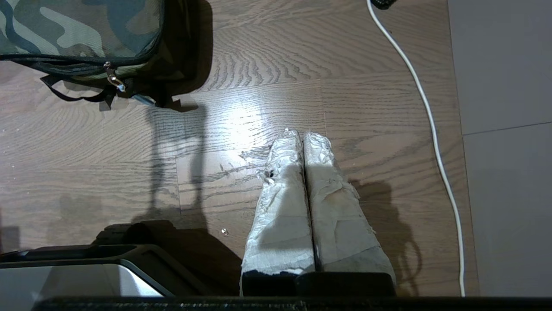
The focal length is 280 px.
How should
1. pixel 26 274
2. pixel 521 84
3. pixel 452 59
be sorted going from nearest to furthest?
pixel 26 274, pixel 521 84, pixel 452 59

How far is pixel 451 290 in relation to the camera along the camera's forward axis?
1.861 feet

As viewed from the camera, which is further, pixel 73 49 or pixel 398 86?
pixel 398 86

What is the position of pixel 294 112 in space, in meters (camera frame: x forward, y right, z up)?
(0.586, 0.037, 0.096)

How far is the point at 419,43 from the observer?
567 mm

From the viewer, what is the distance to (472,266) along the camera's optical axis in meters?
0.565

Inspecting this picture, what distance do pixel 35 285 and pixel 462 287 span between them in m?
0.723

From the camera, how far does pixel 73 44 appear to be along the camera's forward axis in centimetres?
44.0

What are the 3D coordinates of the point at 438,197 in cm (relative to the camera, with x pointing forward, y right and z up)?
(56.5, 33.0, -7.9)

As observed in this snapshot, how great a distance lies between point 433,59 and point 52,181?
2.827 feet

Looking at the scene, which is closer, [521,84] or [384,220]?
[521,84]

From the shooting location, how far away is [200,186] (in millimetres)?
598

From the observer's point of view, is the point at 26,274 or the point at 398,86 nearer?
the point at 26,274

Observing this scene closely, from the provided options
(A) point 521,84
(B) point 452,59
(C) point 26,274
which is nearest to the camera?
(C) point 26,274

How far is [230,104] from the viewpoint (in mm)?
595

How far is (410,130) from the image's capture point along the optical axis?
0.568 metres

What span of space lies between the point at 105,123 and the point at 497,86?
2.500 feet

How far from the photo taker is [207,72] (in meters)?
0.599

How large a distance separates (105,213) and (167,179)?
158mm

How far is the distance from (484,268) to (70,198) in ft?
2.888

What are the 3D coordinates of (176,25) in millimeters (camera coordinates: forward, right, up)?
(478, -173, 229)

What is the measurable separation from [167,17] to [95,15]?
0.110 m

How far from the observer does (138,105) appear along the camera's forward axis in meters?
0.608
